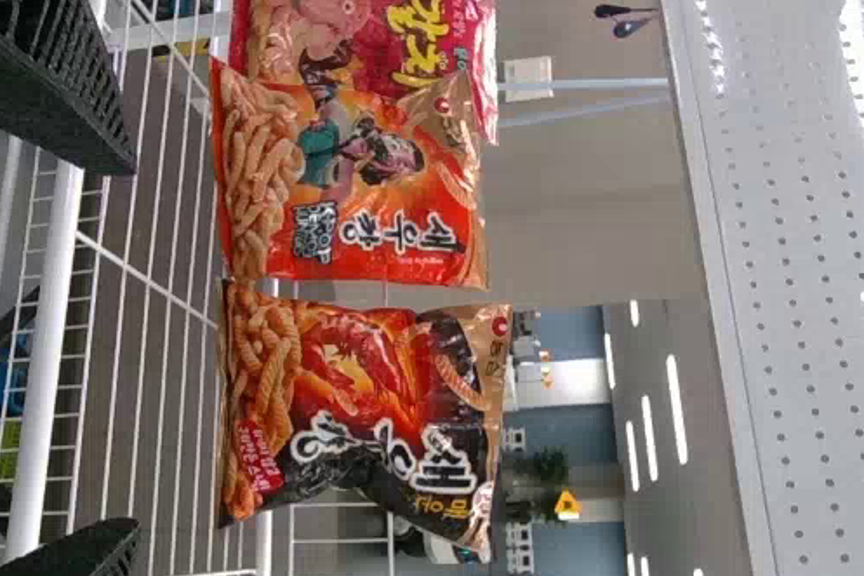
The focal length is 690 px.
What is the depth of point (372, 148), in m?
0.498
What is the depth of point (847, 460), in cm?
45.5
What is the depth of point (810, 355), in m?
0.478
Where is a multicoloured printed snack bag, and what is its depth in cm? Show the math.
Pixel: (398, 18)
Edge pixels: (233, 16), (494, 46)
Size in pixels = √((494 - 233)² + (46 - 16)²) = 263 px
Physical size ≈ 21.5 cm
Distance = focal length × physical size / size in pixels = 690 × 21.5 / 263 = 56.4 cm
